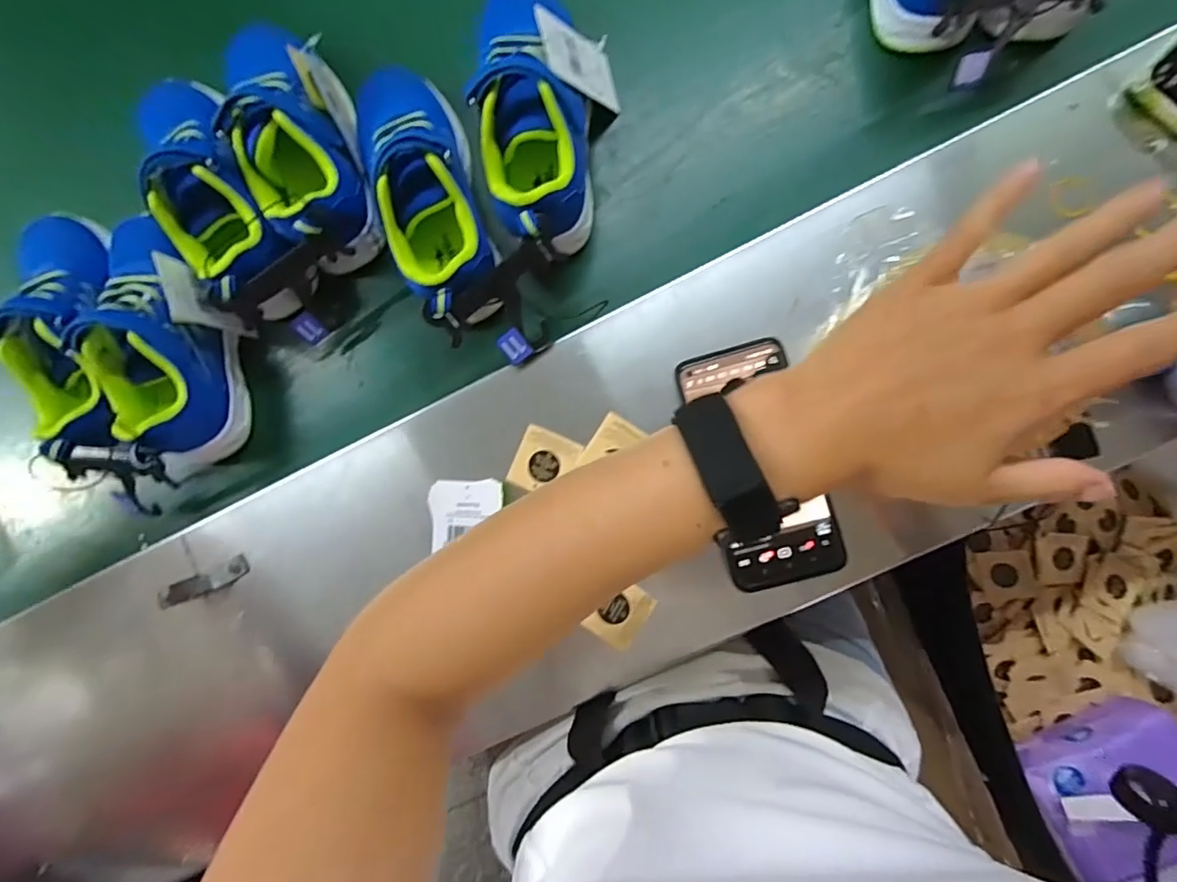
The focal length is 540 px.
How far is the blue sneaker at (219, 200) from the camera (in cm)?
40.9
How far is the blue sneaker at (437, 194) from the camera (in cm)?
38.4
